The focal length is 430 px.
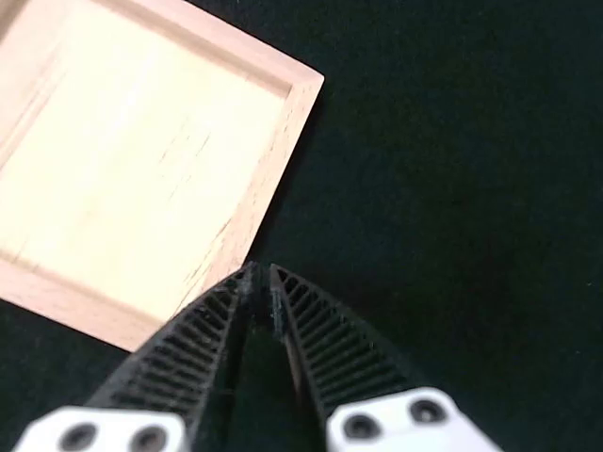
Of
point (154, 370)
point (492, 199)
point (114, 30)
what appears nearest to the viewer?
point (154, 370)

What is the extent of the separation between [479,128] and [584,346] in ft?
0.34

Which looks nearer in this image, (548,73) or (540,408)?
(540,408)

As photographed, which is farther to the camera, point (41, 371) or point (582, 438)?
point (582, 438)

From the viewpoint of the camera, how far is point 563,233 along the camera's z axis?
190mm

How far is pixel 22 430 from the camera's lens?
133 millimetres

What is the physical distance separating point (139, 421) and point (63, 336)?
0.264 feet

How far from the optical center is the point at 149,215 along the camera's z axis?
0.497 ft

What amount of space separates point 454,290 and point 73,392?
143 millimetres

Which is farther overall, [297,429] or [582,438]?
[582,438]

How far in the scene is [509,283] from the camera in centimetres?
18.0

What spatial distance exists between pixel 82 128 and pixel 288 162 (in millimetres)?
74

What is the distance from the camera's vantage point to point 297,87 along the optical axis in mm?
167

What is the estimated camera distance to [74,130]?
0.15 meters

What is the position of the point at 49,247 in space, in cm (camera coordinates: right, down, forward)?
(-8.2, 0.9, 14.3)

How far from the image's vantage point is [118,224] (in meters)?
0.15

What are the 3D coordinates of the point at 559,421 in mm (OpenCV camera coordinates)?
(108, 83, 176)

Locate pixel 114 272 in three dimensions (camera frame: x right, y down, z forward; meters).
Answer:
(-0.062, 0.018, 0.146)

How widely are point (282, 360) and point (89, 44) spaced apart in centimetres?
13.4

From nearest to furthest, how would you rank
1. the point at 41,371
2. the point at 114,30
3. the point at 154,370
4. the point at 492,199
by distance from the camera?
the point at 154,370, the point at 41,371, the point at 114,30, the point at 492,199

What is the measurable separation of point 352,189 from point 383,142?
2.5cm

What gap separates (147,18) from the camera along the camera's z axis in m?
0.16

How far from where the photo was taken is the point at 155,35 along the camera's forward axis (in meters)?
0.16
